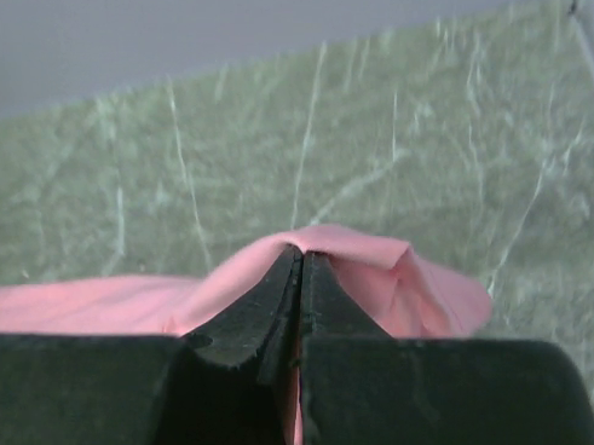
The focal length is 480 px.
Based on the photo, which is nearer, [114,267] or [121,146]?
[114,267]

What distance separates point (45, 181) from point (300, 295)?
0.724 m

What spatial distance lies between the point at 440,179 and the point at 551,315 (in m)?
0.191

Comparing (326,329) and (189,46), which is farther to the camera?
(189,46)

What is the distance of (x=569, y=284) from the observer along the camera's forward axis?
0.493 m

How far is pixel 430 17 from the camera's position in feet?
2.086

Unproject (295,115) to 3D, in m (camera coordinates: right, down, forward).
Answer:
(-0.001, -0.147, 0.645)

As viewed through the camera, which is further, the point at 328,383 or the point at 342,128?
the point at 342,128

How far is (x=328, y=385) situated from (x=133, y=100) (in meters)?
0.764

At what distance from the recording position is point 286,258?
0.128m

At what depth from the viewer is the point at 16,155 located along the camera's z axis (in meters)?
0.751

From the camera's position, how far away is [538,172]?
1.761 ft

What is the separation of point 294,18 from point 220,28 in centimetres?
10.2

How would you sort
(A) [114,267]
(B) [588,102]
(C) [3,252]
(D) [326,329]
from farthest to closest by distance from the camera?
(C) [3,252]
(A) [114,267]
(B) [588,102]
(D) [326,329]

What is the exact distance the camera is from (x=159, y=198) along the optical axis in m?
0.658

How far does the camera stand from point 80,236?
0.671 m

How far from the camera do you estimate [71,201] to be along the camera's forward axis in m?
0.695

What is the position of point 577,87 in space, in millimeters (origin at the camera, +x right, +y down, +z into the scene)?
(346, -166, 556)

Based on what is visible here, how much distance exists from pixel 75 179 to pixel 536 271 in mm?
628

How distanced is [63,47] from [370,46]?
1.406 ft

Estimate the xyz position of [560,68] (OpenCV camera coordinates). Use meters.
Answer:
(0.333, -0.194, 0.569)

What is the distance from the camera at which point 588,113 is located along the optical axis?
0.543 m

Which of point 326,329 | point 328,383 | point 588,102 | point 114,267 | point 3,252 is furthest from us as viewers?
point 3,252
